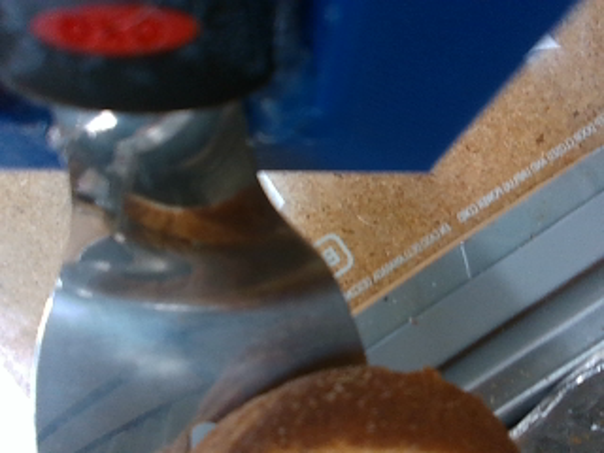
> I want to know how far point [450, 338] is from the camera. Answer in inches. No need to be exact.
About 6 inches from the camera.
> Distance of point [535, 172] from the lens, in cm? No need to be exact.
15 centimetres or so.
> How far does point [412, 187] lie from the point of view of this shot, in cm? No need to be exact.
22 centimetres or so.
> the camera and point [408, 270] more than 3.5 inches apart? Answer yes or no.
Yes
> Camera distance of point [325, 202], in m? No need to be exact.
About 0.22 metres from the camera.
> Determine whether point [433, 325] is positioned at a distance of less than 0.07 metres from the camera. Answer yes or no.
No
